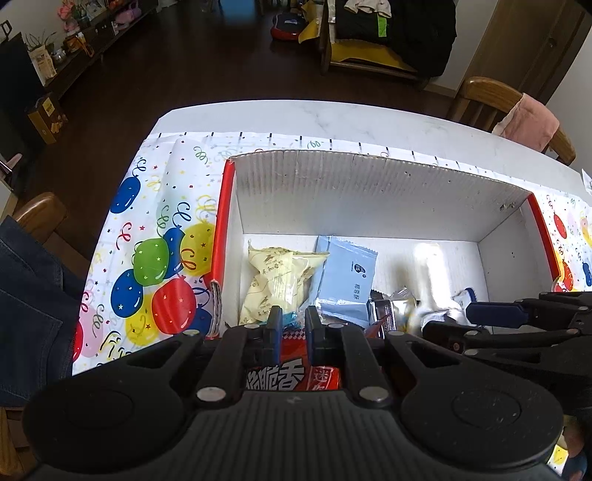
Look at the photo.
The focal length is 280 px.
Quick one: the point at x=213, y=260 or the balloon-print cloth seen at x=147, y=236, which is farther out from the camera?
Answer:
the balloon-print cloth seen at x=147, y=236
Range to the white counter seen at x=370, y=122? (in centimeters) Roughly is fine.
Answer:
about 36 cm
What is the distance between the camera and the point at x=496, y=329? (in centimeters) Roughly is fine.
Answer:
about 23 cm
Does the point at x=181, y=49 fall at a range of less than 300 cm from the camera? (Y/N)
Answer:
Y
